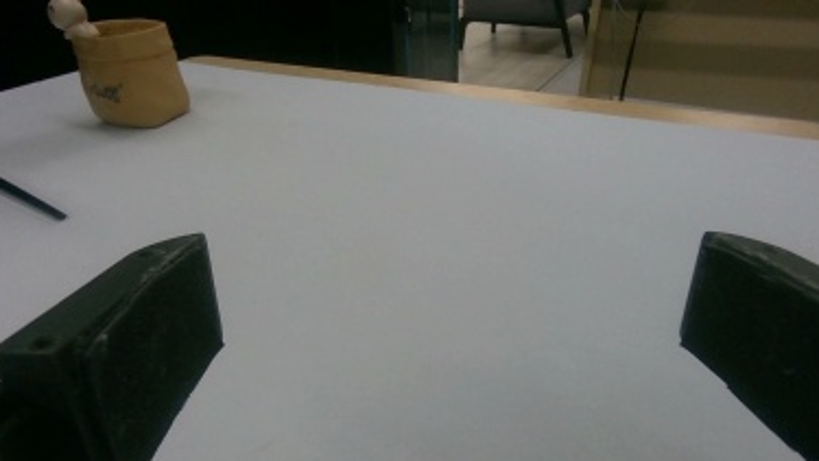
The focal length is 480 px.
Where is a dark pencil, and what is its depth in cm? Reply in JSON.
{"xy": [9, 186], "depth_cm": 32.6}
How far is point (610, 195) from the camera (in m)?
0.289
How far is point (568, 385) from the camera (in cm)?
17.8
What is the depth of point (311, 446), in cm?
16.4
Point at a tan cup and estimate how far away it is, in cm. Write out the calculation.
Pixel: (125, 60)
Opposite edges: (83, 87), (174, 59)
Apparent size = √((174 - 83)² + (87 - 59)²) = 95 px
Actual size ≈ 8.1 cm
Distance from the camera = focal length · actual size / apparent size = 480 · 8.1 / 95 = 40.9 cm
